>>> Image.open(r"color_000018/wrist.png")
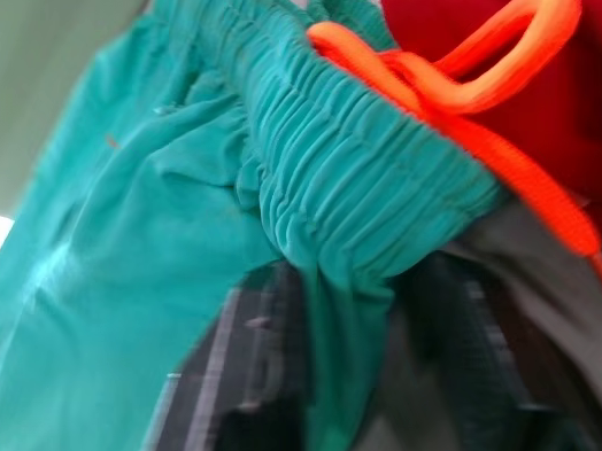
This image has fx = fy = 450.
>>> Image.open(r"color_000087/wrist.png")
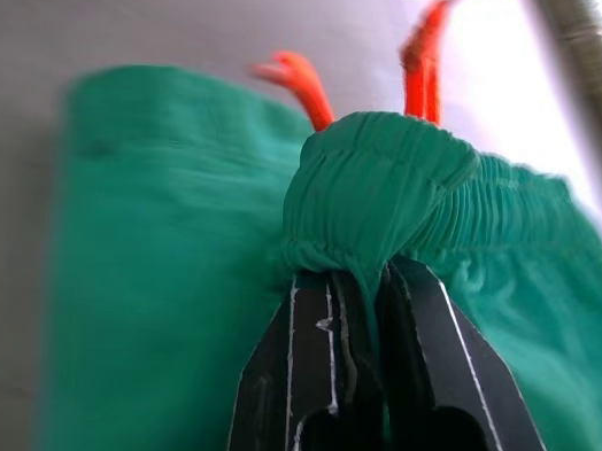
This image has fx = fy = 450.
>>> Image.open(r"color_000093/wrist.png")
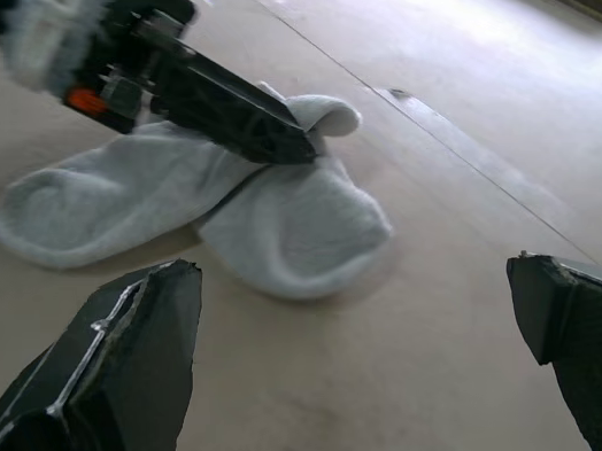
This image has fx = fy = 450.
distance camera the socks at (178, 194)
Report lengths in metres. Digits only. 0.212
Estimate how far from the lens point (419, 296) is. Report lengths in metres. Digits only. 0.200
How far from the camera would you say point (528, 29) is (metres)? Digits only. 0.393
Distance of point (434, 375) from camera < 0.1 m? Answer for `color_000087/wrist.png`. Yes
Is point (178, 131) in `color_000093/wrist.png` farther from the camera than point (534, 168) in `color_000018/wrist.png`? Yes
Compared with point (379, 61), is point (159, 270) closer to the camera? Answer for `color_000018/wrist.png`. No
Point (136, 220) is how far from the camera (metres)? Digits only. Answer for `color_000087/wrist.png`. 0.098
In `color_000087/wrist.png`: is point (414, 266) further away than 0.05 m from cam Yes
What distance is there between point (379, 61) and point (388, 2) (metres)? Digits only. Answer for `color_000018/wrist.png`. 0.024
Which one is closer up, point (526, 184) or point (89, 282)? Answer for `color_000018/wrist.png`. point (526, 184)
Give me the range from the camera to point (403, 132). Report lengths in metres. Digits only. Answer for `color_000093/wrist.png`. 0.285
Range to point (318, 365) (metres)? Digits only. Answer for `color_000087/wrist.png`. 0.062
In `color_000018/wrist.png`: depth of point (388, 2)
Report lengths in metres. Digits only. 0.102
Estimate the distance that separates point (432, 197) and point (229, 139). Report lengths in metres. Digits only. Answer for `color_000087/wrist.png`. 0.060
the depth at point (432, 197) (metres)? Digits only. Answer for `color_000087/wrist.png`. 0.086
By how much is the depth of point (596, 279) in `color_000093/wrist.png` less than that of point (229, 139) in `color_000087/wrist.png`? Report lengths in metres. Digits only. 0.047
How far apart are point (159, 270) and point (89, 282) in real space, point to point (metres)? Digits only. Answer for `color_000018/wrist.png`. 0.022
